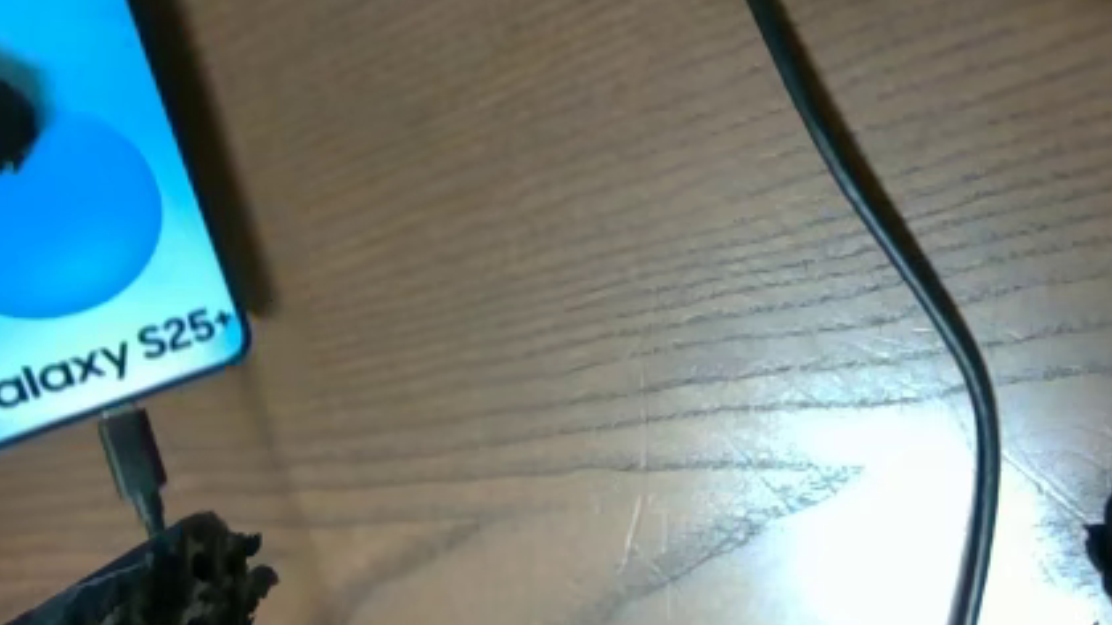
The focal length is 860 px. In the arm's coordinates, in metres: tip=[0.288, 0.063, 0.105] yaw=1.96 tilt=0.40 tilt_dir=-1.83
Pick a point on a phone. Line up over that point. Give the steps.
Phone: pixel (51, 284)
Going straight down, the gripper lands at: (801, 306)
Offset right in the image ≈ -0.189 m
Offset up in the image ≈ -0.002 m
Image right, in the arm's axes = (cos(yaw), sin(yaw)) = (cos(1.96), sin(1.96)) = (-0.379, 0.925)
Image up, in the arm's axes = (-sin(yaw), cos(yaw)) = (-0.925, -0.379)
Move = offset right × image right + offset up × image up = -0.189 × (-0.379, 0.925) + (-0.002) × (-0.925, -0.379) = (0.073, -0.174) m
Target = tip + move = (0.288, 0.063) + (0.073, -0.174) = (0.361, -0.111) m
Length of the move = √(0.073² + (-0.174)²) = 0.189 m
Lined up before the move (within 0.02 m)? 0.189 ≥ 0.02, so no
